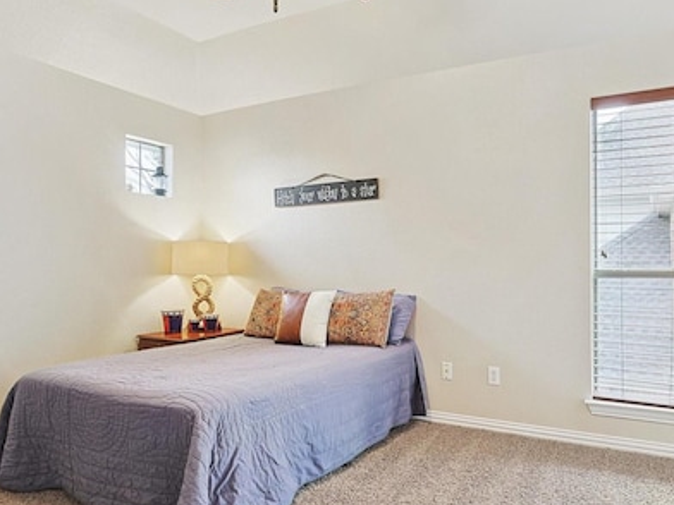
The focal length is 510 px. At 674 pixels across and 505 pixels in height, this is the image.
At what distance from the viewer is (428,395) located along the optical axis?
356 cm

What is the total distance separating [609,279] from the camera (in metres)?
3.02

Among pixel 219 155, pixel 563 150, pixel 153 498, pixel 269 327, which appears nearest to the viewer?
pixel 153 498

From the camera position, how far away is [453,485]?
8.19ft

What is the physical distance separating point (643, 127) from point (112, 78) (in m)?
3.73

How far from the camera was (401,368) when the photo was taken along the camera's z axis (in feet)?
11.0

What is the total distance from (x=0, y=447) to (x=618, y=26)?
160 inches

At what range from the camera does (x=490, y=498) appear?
2.33m

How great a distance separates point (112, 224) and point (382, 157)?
210 cm

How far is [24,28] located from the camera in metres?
3.48

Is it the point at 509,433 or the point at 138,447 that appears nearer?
the point at 138,447

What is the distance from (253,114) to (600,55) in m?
2.71

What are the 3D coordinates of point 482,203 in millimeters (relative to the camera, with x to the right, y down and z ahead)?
(981, -326, 3388)

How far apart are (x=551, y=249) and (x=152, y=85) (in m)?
3.36

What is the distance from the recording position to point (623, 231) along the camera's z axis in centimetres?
299

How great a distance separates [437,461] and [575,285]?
1.35m

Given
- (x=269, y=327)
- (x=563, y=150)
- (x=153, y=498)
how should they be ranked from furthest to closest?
(x=269, y=327) → (x=563, y=150) → (x=153, y=498)

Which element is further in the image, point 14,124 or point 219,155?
point 219,155

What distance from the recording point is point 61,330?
3.67m

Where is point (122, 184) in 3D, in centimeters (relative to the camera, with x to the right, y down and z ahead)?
(-163, -52, 410)

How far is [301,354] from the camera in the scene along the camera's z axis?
3.06 metres

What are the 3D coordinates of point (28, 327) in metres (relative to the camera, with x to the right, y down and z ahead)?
(-2.00, 0.49, 3.49)

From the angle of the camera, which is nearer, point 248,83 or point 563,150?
point 563,150
